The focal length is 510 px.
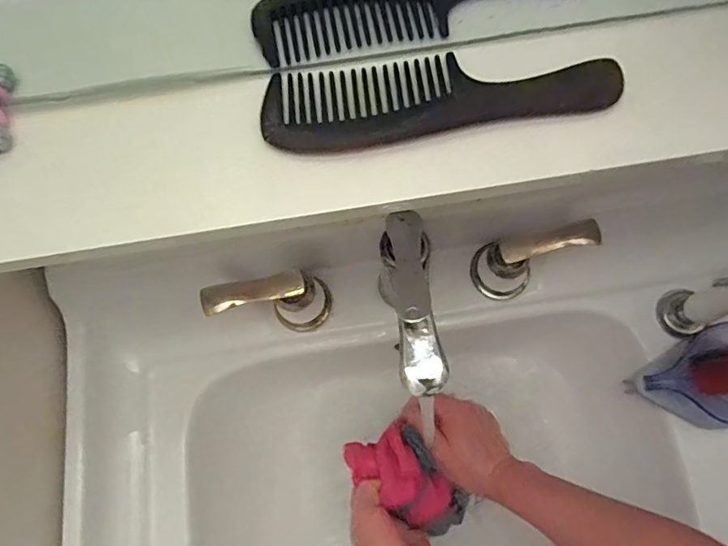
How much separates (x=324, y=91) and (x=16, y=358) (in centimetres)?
37.9

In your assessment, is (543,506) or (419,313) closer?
(419,313)

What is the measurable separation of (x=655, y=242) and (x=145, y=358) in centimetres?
55.7

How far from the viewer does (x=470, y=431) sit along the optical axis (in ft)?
1.677

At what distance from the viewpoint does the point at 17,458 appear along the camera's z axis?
0.448 meters

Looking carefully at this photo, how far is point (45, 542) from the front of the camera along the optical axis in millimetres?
458

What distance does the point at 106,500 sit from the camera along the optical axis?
497mm

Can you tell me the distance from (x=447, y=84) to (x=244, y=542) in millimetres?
500

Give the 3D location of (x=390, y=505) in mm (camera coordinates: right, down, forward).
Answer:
(25, 210, 458)

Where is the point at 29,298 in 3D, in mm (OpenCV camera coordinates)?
(-307, 23, 485)

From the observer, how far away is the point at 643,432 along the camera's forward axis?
537 millimetres

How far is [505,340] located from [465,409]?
0.429 feet

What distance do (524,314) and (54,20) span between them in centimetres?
51.2

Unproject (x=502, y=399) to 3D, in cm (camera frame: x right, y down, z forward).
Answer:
(17.3, 15.7, 62.4)

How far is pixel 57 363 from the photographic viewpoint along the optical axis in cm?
50.6

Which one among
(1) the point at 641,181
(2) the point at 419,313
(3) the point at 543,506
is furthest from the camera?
(1) the point at 641,181

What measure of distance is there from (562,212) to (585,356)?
168 mm

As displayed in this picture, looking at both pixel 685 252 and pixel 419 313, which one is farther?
pixel 685 252

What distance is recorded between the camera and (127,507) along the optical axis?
19.79 inches

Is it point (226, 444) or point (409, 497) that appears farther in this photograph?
point (226, 444)

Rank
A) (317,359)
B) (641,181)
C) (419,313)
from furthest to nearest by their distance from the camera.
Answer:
(317,359) > (641,181) > (419,313)

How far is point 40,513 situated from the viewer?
18.06 inches

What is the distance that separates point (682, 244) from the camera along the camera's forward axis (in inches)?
20.92
